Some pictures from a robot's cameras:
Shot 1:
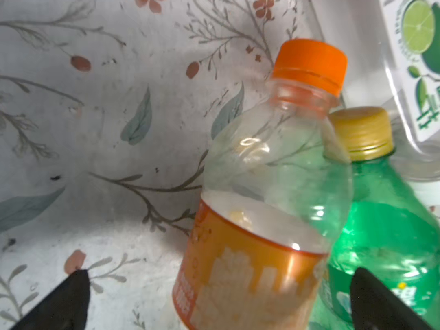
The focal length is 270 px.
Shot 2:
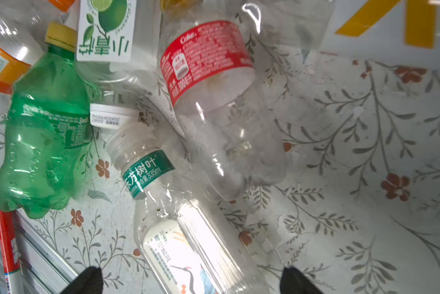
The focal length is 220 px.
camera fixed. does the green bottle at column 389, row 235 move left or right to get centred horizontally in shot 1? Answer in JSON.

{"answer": "left"}

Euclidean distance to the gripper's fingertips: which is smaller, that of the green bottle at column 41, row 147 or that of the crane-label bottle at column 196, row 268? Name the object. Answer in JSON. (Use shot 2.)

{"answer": "crane-label bottle"}

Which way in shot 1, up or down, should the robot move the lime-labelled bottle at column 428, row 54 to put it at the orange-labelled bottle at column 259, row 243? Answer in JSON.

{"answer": "down"}

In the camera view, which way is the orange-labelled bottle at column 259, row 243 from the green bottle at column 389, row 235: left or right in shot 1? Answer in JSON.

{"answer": "left"}

